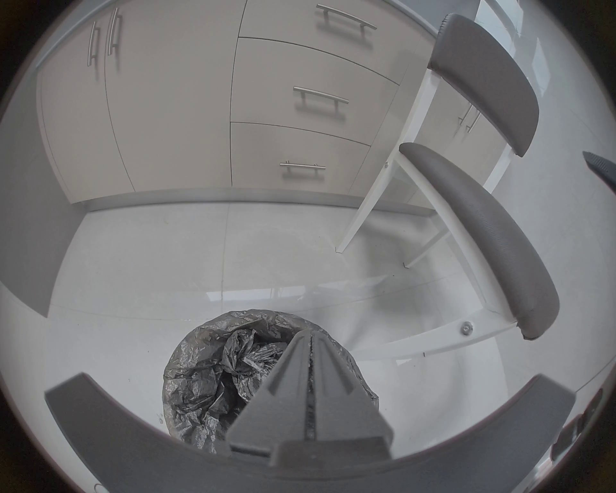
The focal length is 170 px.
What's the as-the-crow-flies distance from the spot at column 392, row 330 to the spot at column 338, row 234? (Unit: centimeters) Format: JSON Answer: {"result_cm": 41.6}
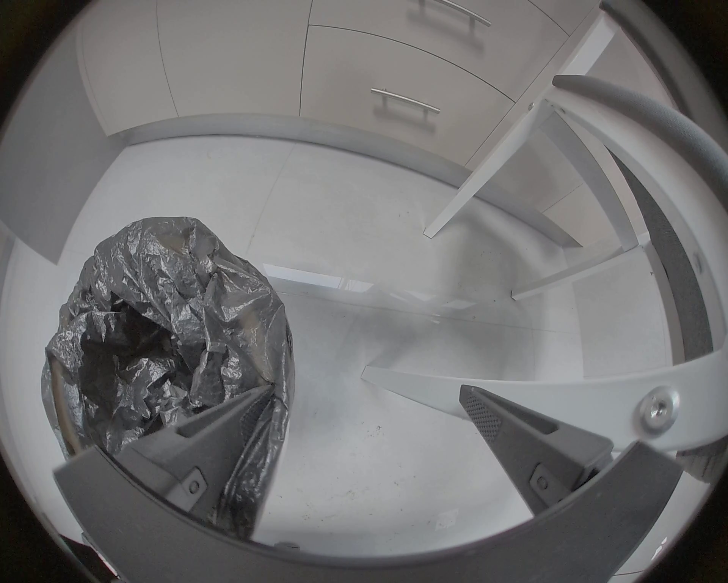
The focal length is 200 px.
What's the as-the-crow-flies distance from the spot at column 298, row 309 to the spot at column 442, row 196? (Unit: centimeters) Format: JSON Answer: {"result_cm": 53.5}
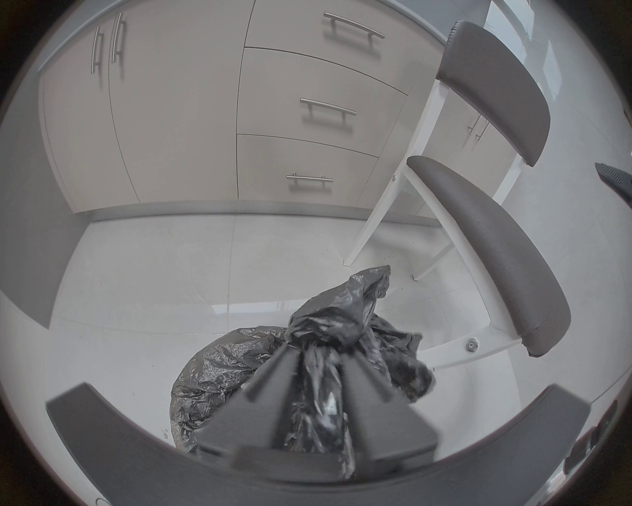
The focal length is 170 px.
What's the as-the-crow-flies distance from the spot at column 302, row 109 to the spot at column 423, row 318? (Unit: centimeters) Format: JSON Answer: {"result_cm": 79.1}
